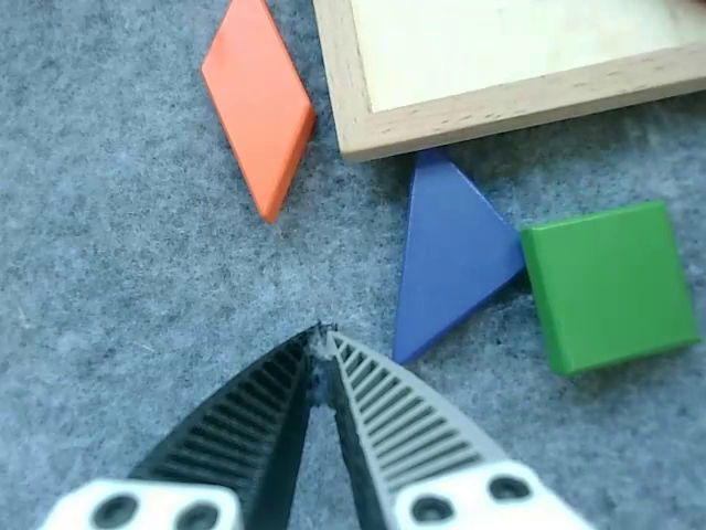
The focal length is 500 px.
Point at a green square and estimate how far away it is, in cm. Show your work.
Location: (610, 285)
Endpoints: (536, 304), (683, 269)
Size in the image = √((683 - 536)² + (304 - 269)²) = 151 px
True size ≈ 3.4 cm
Depth = focal length × true size / size in the image = 500 × 3.4 / 151 = 11.3 cm
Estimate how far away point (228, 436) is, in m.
0.090
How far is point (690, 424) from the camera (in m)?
0.120
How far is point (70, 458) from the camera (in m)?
0.149
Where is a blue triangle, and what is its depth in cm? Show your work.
Location: (453, 260)
Endpoints: (403, 253), (523, 267)
Size in the image = √((523 - 403)² + (267 - 253)²) = 121 px
True size ≈ 2.9 cm
Depth = focal length × true size / size in the image = 500 × 2.9 / 121 = 12.0 cm
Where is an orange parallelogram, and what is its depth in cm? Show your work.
Location: (260, 104)
Endpoints: (222, 123), (305, 89)
Size in the image = √((305 - 222)² + (123 - 89)²) = 90 px
True size ≈ 2.6 cm
Depth = focal length × true size / size in the image = 500 × 2.6 / 90 = 14.4 cm
